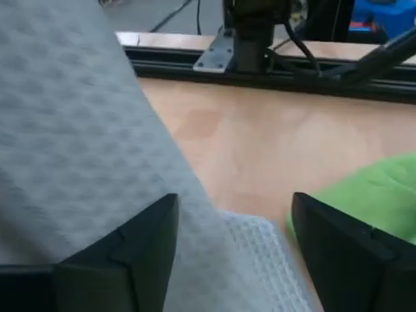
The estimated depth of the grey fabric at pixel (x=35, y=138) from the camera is 8.8 cm.
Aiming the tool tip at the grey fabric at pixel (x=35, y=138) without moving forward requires 6.6 cm left and 3.1 cm up.
